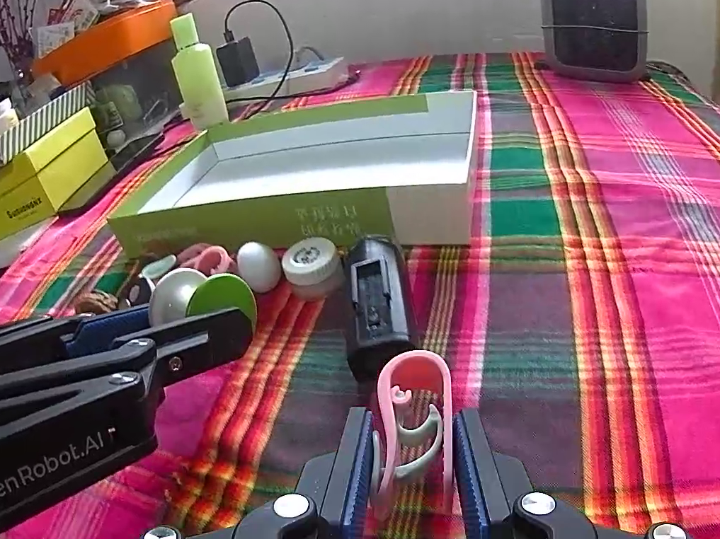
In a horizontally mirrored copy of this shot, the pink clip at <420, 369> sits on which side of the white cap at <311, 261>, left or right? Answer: left
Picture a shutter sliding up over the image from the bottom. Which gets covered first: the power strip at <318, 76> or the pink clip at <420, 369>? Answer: the pink clip
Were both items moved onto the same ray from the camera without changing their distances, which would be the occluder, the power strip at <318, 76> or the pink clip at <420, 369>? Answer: the pink clip
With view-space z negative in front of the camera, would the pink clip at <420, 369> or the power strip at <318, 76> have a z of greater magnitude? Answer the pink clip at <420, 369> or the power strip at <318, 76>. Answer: the power strip
